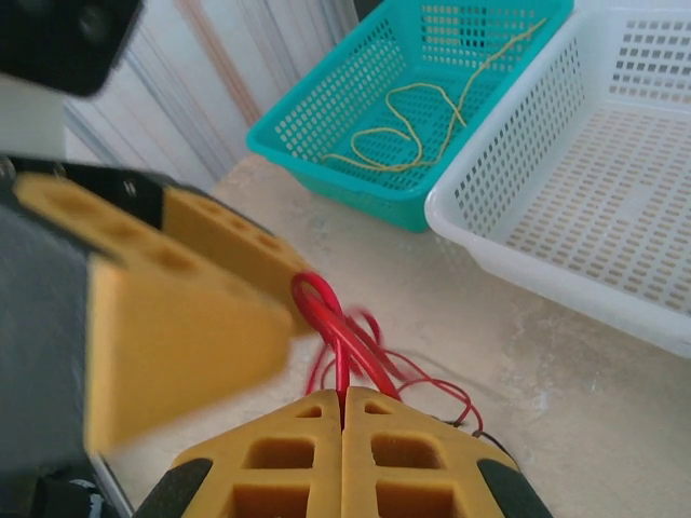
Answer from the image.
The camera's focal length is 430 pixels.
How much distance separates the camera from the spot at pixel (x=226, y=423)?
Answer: 42.7 centimetres
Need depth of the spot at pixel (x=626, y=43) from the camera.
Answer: 45.8 centimetres
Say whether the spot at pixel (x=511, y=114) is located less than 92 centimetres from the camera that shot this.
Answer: yes
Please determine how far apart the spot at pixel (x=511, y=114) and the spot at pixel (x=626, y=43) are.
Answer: 17.6 centimetres
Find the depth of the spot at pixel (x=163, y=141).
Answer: 65.1 centimetres
